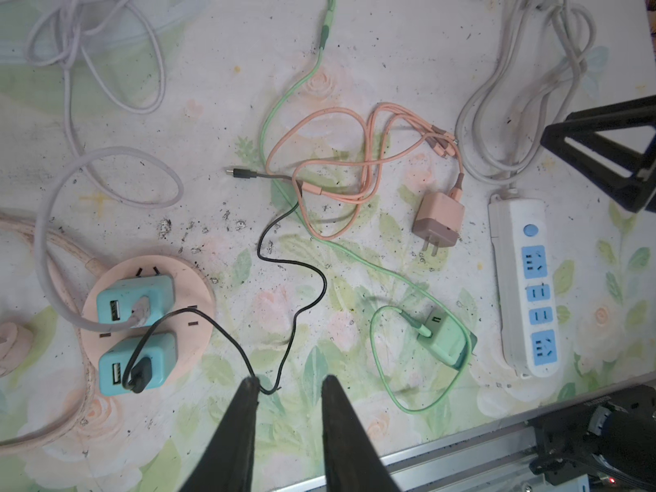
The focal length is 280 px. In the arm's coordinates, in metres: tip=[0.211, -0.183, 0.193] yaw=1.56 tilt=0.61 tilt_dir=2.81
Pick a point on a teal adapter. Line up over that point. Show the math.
Teal adapter: pixel (154, 366)
Where the gripper would land: (248, 314)
Gap right in the image ≈ -0.067 m
Gap up in the image ≈ -0.019 m
Image right, in the arm's axes = (cos(yaw), sin(yaw)) = (cos(1.56), sin(1.56)) = (0.011, 1.000)
Image up, in the arm's axes = (-sin(yaw), cos(yaw)) = (-1.000, 0.011)
Move = gap right × image right + gap up × image up = -0.067 × (0.011, 1.000) + (-0.019) × (-1.000, 0.011) = (0.018, -0.067) m
Goal = tip + move = (0.211, -0.183) + (0.018, -0.067) = (0.229, -0.250) m
Distance to move = √(0.018² + (-0.067)²) = 0.069 m
Already lined up (within 0.02 m)? 0.069 ≥ 0.02, so no
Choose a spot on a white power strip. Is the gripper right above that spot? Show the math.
White power strip: pixel (518, 217)
Where the gripper would land: (248, 314)
Gap right in the image ≈ 0.302 m
Gap up in the image ≈ 0.093 m
Image right, in the arm's axes = (cos(yaw), sin(yaw)) = (cos(1.56), sin(1.56)) = (0.011, 1.000)
Image up, in the arm's axes = (-sin(yaw), cos(yaw)) = (-1.000, 0.011)
Move = gap right × image right + gap up × image up = 0.302 × (0.011, 1.000) + 0.093 × (-1.000, 0.011) = (-0.090, 0.303) m
Goal = tip + move = (0.211, -0.183) + (-0.090, 0.303) = (0.121, 0.120) m
Distance to move = √((-0.090)² + 0.303²) = 0.316 m
Lined up (within 0.02 m)? 0.316 ≥ 0.02, so no
